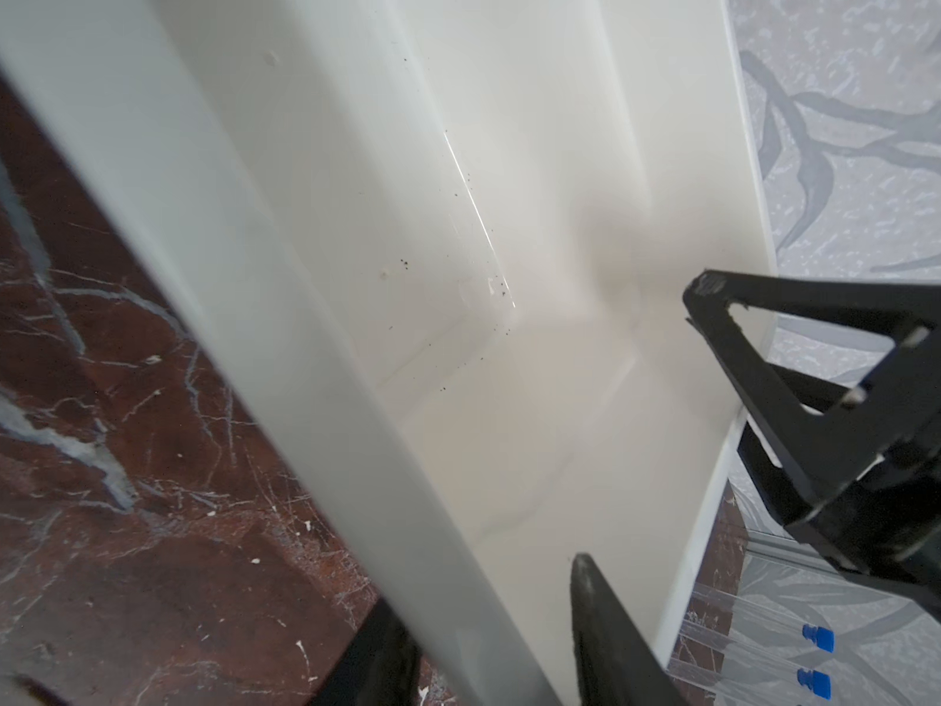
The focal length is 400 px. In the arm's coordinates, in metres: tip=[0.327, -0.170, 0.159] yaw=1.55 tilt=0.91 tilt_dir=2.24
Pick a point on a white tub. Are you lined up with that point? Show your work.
White tub: pixel (423, 199)
Spot straight below the gripper: (281, 473)
Error right in the image ≈ 0.077 m
Error up in the image ≈ 0.153 m
Image right, in the arm's axes = (cos(yaw), sin(yaw)) = (cos(1.55), sin(1.55)) = (0.021, 1.000)
Image up, in the arm's axes = (-sin(yaw), cos(yaw)) = (-1.000, 0.021)
Move = error right × image right + error up × image up = 0.077 × (0.021, 1.000) + 0.153 × (-1.000, 0.021) = (-0.151, 0.080) m
Target = tip + move = (0.327, -0.170) + (-0.151, 0.080) = (0.176, -0.090) m
Length of the move = √((-0.151)² + 0.080²) = 0.171 m
Lined up (within 0.02 m)? 0.171 ≥ 0.02, so no
